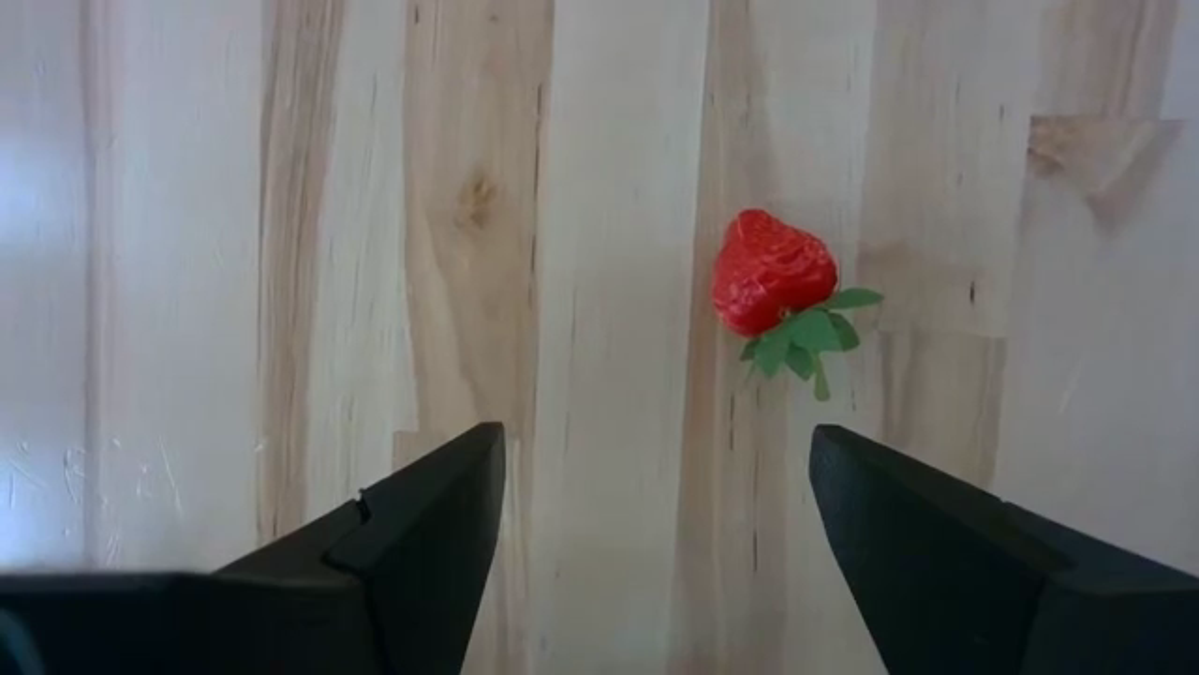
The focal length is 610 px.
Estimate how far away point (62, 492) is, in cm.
19.6
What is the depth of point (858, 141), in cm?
17.1
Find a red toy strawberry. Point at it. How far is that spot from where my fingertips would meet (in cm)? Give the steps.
Where the fingertips would meet: at (660, 449), depth ≈ 11.0 cm
Red toy strawberry: at (776, 300), depth ≈ 15.2 cm
Forward = object depth - fingertip depth = 15.2 - 11.0 = 4.2 cm
Right of the fingertips ≈ 3.3 cm
Down from the fingertips ≈ -3.0 cm
Distance = √(forward² + right² + down²) = √(4.2² + 3.3² + (-3.0)²) = 6.1 cm
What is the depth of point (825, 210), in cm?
17.3
